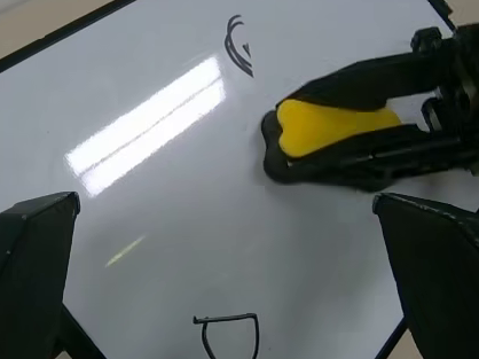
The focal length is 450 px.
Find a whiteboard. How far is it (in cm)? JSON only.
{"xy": [128, 110], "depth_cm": 18.8}
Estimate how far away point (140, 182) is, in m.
0.181
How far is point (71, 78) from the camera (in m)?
0.183
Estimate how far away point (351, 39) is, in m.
0.244
